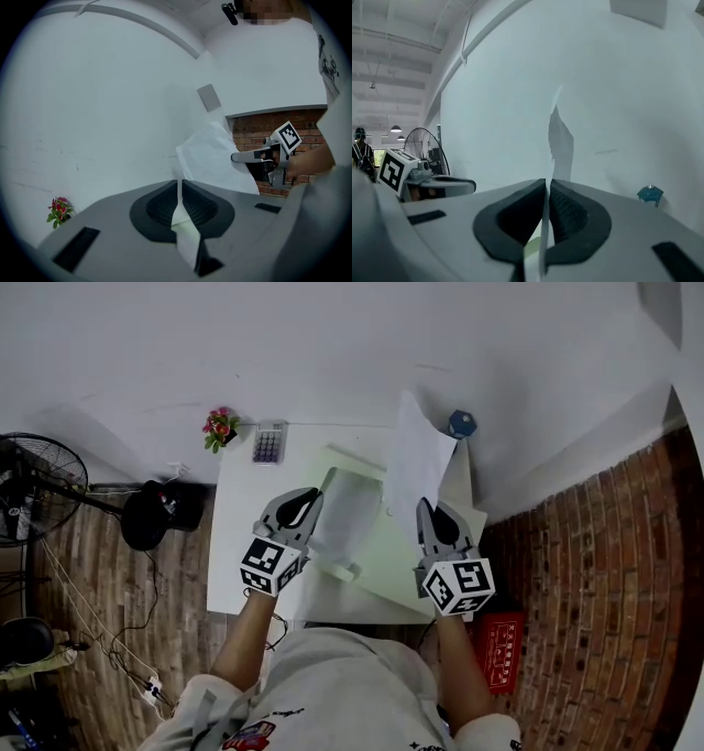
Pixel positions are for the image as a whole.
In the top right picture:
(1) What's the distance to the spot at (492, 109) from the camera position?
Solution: 71 centimeters
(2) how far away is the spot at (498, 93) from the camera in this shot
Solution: 67 centimeters
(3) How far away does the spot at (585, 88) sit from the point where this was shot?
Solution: 36 centimeters
